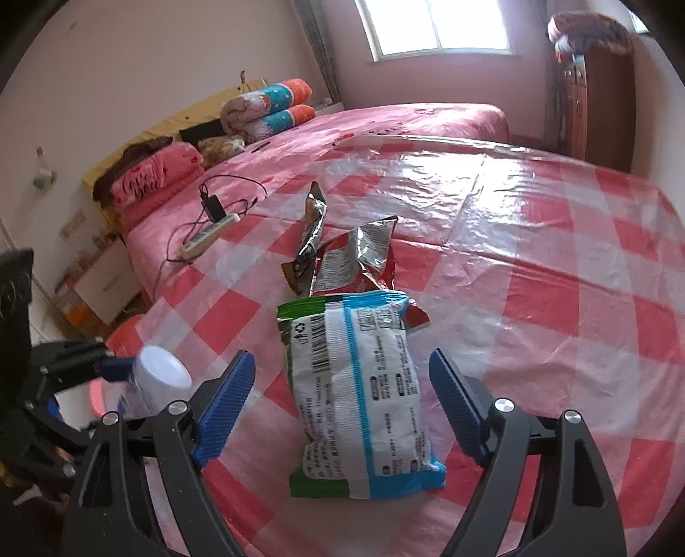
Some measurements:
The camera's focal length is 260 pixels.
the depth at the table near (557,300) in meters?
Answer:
0.134
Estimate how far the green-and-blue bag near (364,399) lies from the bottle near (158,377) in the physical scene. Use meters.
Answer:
0.107
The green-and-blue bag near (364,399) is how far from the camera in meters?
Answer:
0.100
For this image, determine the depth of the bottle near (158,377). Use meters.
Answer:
0.108
